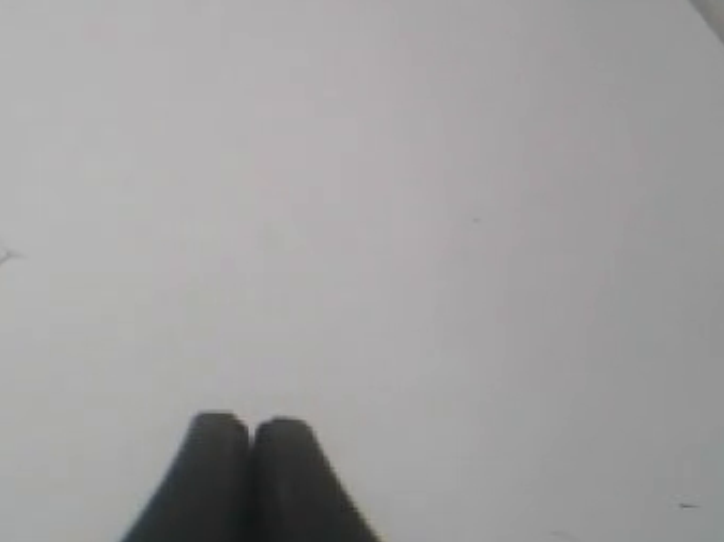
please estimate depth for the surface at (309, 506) 8.8 centimetres
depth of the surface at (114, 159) 43.4 centimetres
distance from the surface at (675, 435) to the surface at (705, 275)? 8.8 centimetres
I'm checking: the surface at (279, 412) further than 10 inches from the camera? no
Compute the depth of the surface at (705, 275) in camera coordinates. 41.6 centimetres
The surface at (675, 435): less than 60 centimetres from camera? yes
